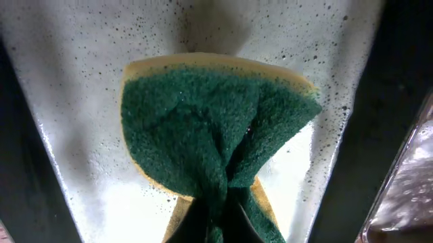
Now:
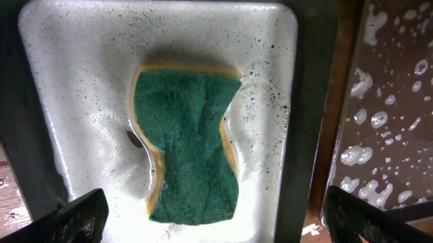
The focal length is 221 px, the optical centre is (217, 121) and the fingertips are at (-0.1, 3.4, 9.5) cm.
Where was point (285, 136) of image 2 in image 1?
[339, 142]
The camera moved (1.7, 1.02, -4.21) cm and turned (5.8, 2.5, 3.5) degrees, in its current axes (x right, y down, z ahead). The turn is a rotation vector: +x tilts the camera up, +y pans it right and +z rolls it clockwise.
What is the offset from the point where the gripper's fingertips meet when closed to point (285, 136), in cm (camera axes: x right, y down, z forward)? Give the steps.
Match in image 1: (339, 142)
Lens distortion: small
Without the rotation = (339, 142) rotated by (-5.8, -2.5, -3.5) degrees = (330, 157)
Disparity in x = 330 - 285 = 45 px
Pixels from centre = 330 - 217 = 113 px
Depth = (focal length * move right - pixels from centre * move ahead) / disparity = (221 * 1.7 - 113 * (-4.21)) / 45 = (375.7 - (-475.73)) / 45 = 851.43 / 45 = 18.9 cm
Right of the camera = (x - centre x) * depth / focal length = (285 - 217) * 18.9 / 221 = 5.8 cm
Down from the camera = (y - centre y) * depth / focal length = (136 - 121) * 18.9 / 221 = 1.3 cm
Offset = (right, down, depth) - fingertips = (5.8, 1.3, 18.9) - (-0.1, 3.4, 9.5) = (5.9, -2.1, 9.4) cm
Would the fingertips close on that exact spot? no
